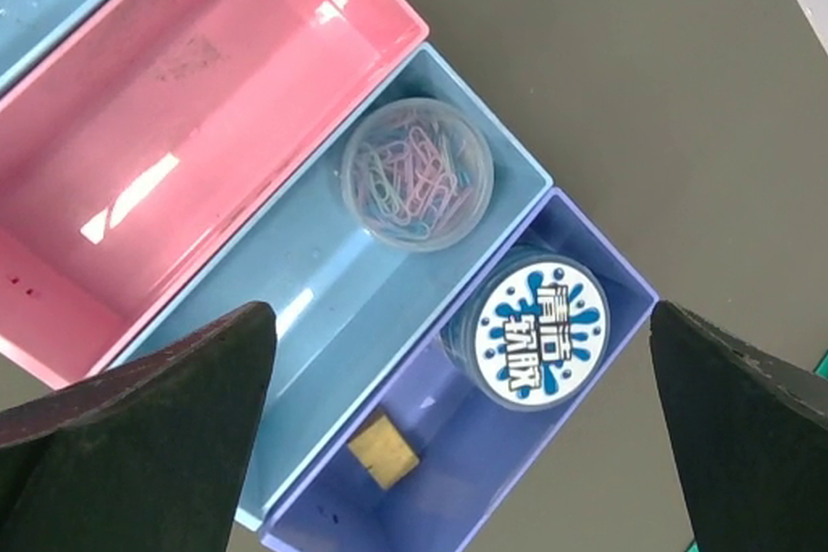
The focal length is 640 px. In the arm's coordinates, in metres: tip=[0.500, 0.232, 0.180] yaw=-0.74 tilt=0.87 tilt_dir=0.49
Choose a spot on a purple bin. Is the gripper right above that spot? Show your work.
Purple bin: pixel (383, 546)
Spot straight below the gripper: (343, 250)
Offset right in the picture ≈ 0.011 m
Offset up in the picture ≈ -0.129 m
Picture right, in the arm's axes = (cos(yaw), sin(yaw)) = (cos(-0.74), sin(-0.74)) = (0.738, -0.674)
Picture up, in the arm's axes = (-sin(yaw), cos(yaw)) = (0.674, 0.738)
Move = offset right · picture right + offset up · picture up = 0.011 · (0.738, -0.674) + (-0.129) · (0.674, 0.738) = (-0.079, -0.103) m
New position = tip + move = (0.500, 0.232) + (-0.079, -0.103) = (0.421, 0.129) m
Distance to move = √((-0.079)² + (-0.103)²) = 0.130 m
Lined up (within 0.02 m)? 0.130 ≥ 0.02, so no
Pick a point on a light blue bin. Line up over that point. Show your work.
Light blue bin: pixel (354, 297)
Spot straight below the gripper: (343, 250)
Offset right in the picture ≈ 0.005 m
Offset up in the picture ≈ -0.023 m
Picture right, in the arm's axes = (cos(yaw), sin(yaw)) = (cos(-0.74), sin(-0.74)) = (0.738, -0.674)
Picture up, in the arm's axes = (-sin(yaw), cos(yaw)) = (0.674, 0.738)
Move = offset right · picture right + offset up · picture up = 0.005 · (0.738, -0.674) + (-0.023) · (0.674, 0.738) = (-0.012, -0.020) m
New position = tip + move = (0.500, 0.232) + (-0.012, -0.020) = (0.488, 0.212) m
Distance to move = √((-0.012)² + (-0.020)²) = 0.023 m
Lined up to begin with (within 0.02 m)? 0.023 ≥ 0.02, so no
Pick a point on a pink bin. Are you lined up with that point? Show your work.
Pink bin: pixel (110, 175)
Spot straight below the gripper: (343, 250)
Offset right in the picture ≈ -0.093 m
Offset up in the picture ≈ 0.033 m
Picture right, in the arm's axes = (cos(yaw), sin(yaw)) = (cos(-0.74), sin(-0.74)) = (0.738, -0.674)
Picture up, in the arm's axes = (-sin(yaw), cos(yaw)) = (0.674, 0.738)
Move = offset right · picture right + offset up · picture up = -0.093 · (0.738, -0.674) + 0.033 · (0.674, 0.738) = (-0.046, 0.087) m
New position = tip + move = (0.500, 0.232) + (-0.046, 0.087) = (0.454, 0.319) m
Distance to move = √((-0.046)² + 0.087²) = 0.098 m
Lined up (within 0.02 m)? 0.098 ≥ 0.02, so no
